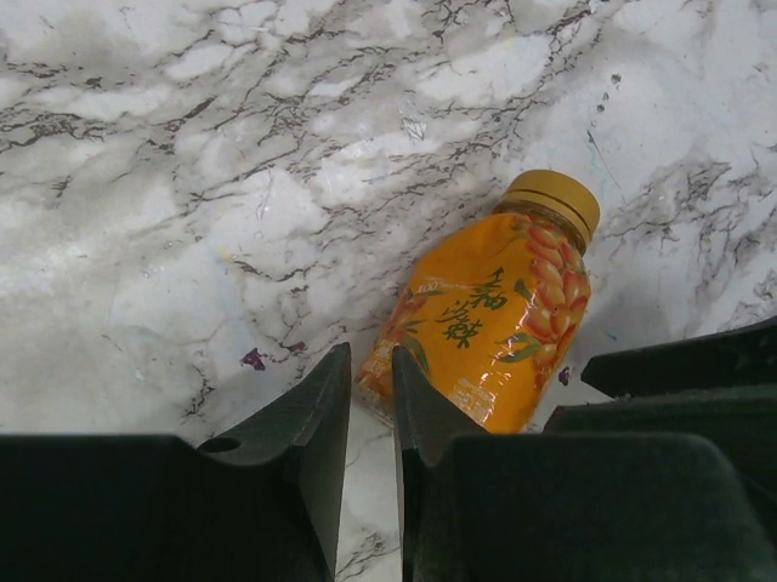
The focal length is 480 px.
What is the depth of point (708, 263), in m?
0.279
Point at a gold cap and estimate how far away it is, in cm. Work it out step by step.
Pixel: (549, 188)
Edges: (516, 179), (597, 221)
Size in the image = √((597 - 516)² + (221 - 179)²) = 91 px
Physical size ≈ 3.5 cm
Depth = focal length × physical size / size in the image = 480 × 3.5 / 91 = 18.5 cm
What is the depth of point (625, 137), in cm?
24.8
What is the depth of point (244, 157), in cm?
17.5
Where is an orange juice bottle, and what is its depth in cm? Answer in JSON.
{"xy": [487, 315], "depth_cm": 15.5}
